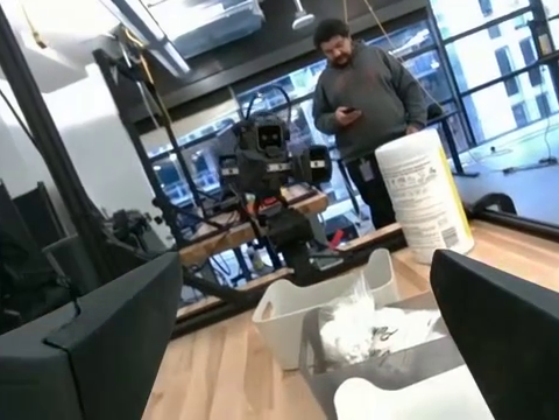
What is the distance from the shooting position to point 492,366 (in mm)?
83

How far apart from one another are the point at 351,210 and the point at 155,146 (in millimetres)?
2081

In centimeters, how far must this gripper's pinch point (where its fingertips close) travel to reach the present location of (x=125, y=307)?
5.4

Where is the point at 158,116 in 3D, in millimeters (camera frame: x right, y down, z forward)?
(-1186, -922, 3728)

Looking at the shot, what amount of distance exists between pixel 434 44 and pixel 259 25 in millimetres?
2024

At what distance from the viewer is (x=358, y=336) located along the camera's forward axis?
393 millimetres

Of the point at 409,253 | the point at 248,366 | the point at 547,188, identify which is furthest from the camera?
the point at 547,188

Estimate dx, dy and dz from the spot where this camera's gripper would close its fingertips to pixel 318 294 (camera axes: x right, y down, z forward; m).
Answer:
(0.049, 0.112, 0.477)

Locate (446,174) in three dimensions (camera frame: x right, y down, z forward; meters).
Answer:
(0.272, -0.058, 0.613)

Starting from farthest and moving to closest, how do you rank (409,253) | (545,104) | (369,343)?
1. (545,104)
2. (409,253)
3. (369,343)

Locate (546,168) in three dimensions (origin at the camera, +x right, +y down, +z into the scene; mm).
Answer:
(2482, -384, 3476)

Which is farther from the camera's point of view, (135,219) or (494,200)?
(135,219)

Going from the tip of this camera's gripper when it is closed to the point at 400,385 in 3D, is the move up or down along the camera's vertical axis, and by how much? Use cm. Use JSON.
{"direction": "down", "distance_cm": 12.4}

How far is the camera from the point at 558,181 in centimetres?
307.1

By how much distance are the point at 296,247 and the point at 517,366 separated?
0.691 m

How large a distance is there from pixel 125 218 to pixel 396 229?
1.650 metres

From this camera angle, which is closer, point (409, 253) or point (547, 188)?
point (409, 253)

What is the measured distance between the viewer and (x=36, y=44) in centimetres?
277.9

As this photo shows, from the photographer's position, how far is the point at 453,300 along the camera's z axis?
9.7cm

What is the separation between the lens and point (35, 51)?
9.032 feet

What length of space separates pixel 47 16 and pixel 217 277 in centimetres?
261.3

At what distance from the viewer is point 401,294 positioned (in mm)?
582

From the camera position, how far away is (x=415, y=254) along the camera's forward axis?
0.663 meters

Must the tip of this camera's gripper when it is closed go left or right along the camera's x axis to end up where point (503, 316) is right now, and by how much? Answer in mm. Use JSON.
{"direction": "right", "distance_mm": 36}

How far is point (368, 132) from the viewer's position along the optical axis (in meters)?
2.219

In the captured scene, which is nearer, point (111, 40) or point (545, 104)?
point (111, 40)

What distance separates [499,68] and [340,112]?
3098 mm
